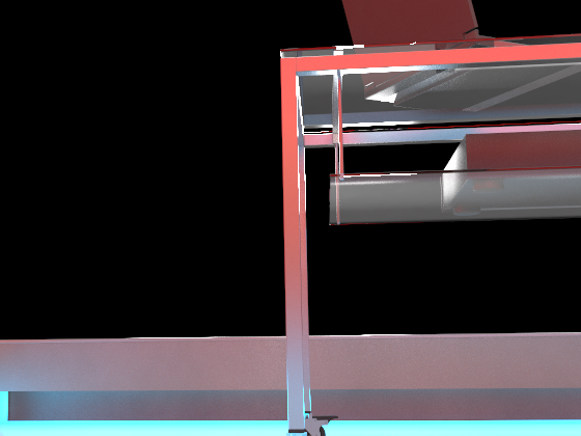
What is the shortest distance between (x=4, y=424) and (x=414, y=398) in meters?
1.25

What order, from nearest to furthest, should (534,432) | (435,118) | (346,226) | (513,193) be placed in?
(513,193)
(435,118)
(534,432)
(346,226)

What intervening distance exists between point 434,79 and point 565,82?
25 cm

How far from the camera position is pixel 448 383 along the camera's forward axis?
8.64 feet

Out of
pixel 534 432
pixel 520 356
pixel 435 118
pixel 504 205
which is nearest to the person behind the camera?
pixel 504 205

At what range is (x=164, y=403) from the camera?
112 inches

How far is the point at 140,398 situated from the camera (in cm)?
286

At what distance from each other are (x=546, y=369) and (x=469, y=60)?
1373 mm

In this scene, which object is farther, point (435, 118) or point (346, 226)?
point (346, 226)

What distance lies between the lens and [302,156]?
203 cm

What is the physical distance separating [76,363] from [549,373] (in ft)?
4.44

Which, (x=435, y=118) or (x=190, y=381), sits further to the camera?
(x=190, y=381)

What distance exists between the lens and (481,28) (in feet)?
11.9

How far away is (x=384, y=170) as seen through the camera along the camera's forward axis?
3546mm

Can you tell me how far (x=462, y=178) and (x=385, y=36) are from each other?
368 mm

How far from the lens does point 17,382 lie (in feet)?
8.79

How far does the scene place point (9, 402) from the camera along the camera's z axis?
113 inches

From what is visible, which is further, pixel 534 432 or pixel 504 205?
pixel 534 432

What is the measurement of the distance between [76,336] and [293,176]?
2232mm

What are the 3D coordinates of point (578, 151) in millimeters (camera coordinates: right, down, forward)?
(492, -114, 1637)

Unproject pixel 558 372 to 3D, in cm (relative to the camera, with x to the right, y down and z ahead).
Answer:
(74, 43, 263)

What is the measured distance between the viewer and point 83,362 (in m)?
2.68

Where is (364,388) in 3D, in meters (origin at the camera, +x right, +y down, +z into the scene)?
(0.21, 0.49, 2.64)
